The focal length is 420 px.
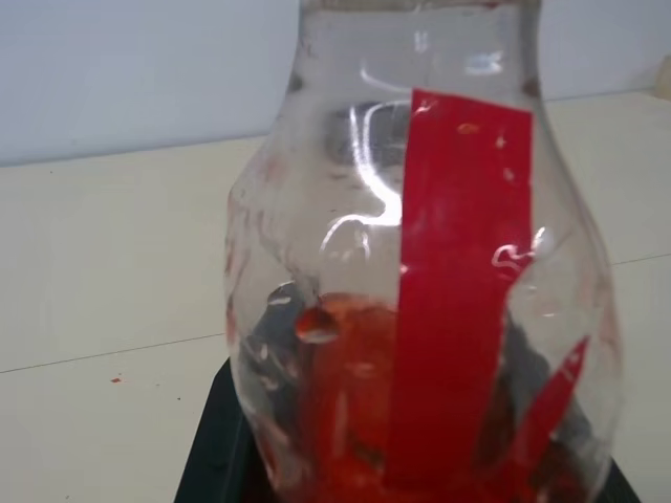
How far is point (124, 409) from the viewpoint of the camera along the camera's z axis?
0.597 feet

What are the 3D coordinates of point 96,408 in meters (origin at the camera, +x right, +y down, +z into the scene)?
(-0.107, 0.070, 0.184)

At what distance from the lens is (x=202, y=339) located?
0.215m

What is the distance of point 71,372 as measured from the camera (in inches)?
8.03

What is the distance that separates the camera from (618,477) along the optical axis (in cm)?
6.2

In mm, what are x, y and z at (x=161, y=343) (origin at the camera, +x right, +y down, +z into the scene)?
(-91, 47, 216)

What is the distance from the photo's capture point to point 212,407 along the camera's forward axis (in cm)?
6.8

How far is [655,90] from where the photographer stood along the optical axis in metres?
0.587

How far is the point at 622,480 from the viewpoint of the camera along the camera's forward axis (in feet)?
0.203

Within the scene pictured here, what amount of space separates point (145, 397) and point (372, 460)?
0.542ft

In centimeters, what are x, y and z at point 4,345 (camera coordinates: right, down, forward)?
(-18.3, 5.1, 22.5)

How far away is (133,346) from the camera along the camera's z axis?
0.216 m

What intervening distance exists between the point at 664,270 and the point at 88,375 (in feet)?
1.033

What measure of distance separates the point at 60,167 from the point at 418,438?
56.1 cm

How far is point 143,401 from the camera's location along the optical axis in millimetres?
185
